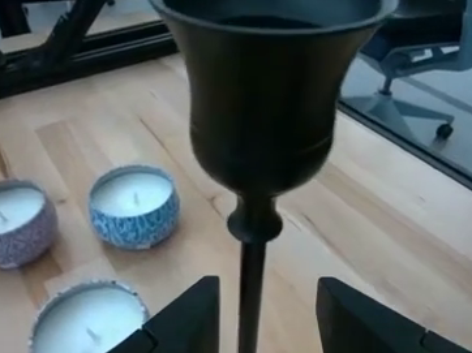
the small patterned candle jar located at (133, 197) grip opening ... 60 mm
